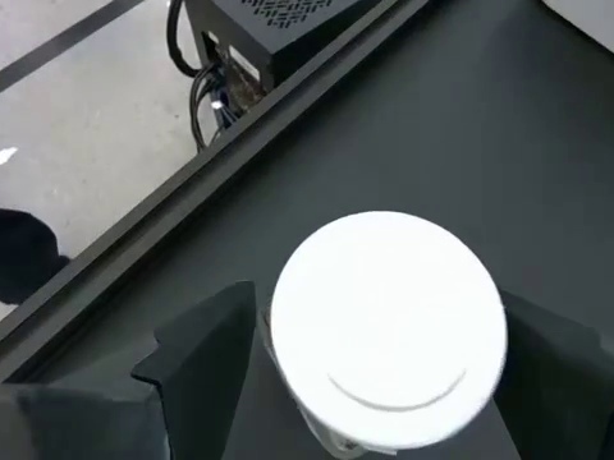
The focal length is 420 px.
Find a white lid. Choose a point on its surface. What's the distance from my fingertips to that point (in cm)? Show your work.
Where the fingertips would meet: pixel (358, 307), depth: about 11.0 cm
White lid: pixel (389, 339), depth: about 7.4 cm
Forward = object depth - fingertip depth = 7.4 - 11.0 = -3.6 cm
Right of the fingertips: about 0.2 cm
Down from the fingertips: about 0.0 cm
Total distance = sqrt(forward^2 + right^2 + down^2) = sqrt((-3.6)^2 + 0.2^2 + 0.0^2) = 3.6 cm
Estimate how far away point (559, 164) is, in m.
0.22
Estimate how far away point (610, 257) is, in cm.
20.1
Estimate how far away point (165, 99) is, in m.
1.25
